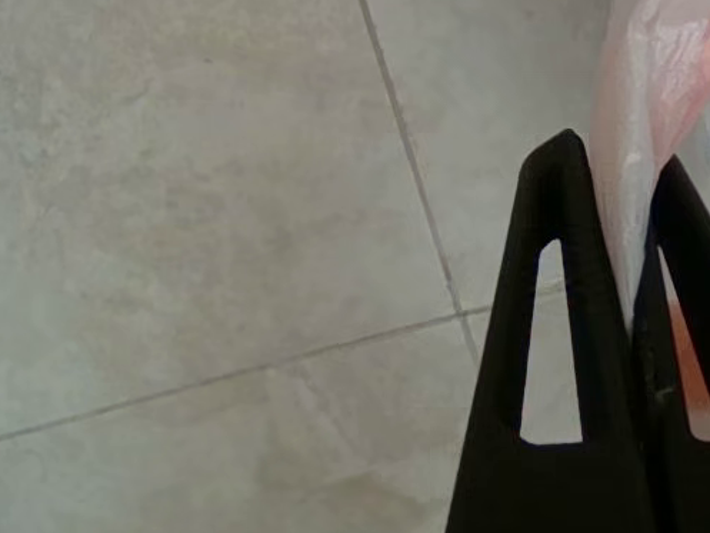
Operator: Camera-to-pixel (412, 330) range in mm? Roughly is fine.
Robot: ~495 millimeters
Operator: Tell me the distance from the viewpoint to pixel (333, 442). Use mm. Roughly is fine.
Robot: ~523 millimeters
Operator: How far does the camera sit from pixel (235, 96) in mm? Roughly is fine.
Robot: ~473 millimeters
Operator: I want to know how far pixel (457, 379) is from the camera. Use mm. Roughly is fine.
Robot: ~505 millimeters
Operator: Tell me the distance from the camera to pixel (539, 33). Use mm. Roughly is fine.
Robot: ~441 millimeters
Operator: Less than 900 millimeters between the lens and pixel (0, 380)? Write 1 for yes and 0 for no.
Robot: 1
Operator: Tell me if pixel (180, 92) is beyond 370 millimeters from the camera. Write 1 for yes and 0 for no.
Robot: 1
Operator: Pixel (235, 96) and pixel (333, 442): distance in mm? Roughly is fine.
Robot: ~194 millimeters
